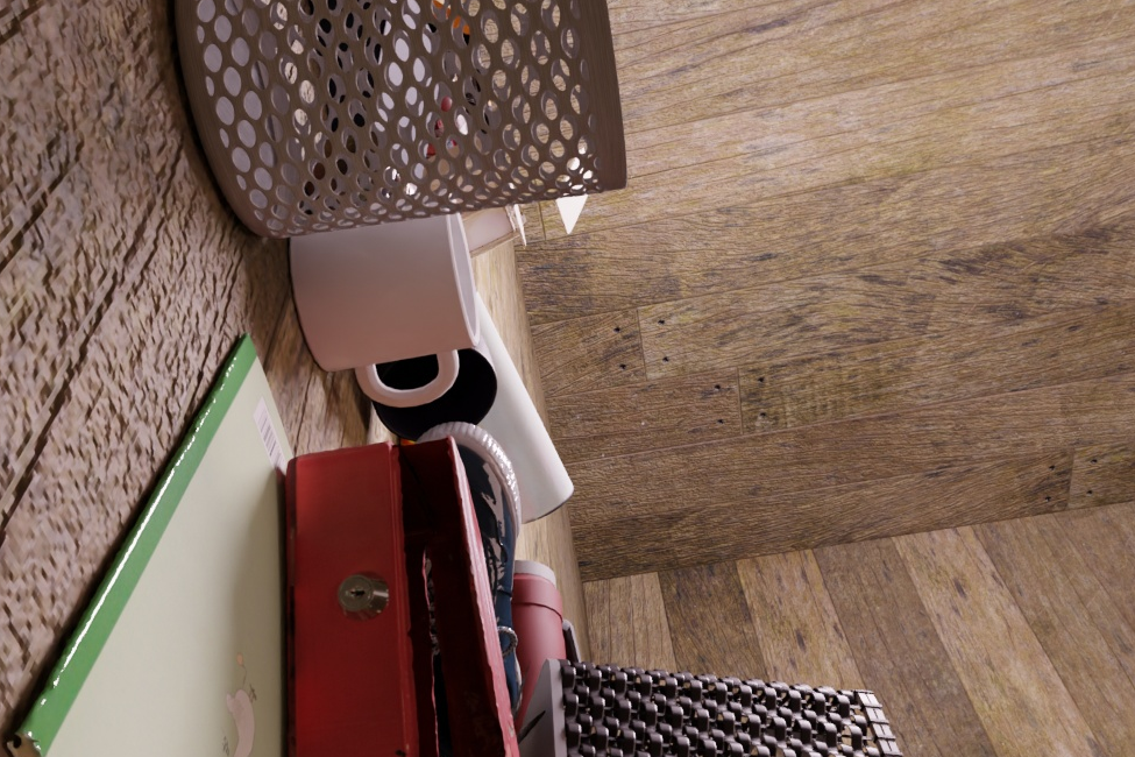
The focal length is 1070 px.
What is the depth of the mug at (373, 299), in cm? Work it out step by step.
Endpoints: (395, 222), (395, 407)
Actual size ≈ 10.8 cm
Size in pixels = 407 - 222 = 185 px
Depth = focal length * actual size / size in pixels = 1070 * 10.8 / 185 = 62.5 cm
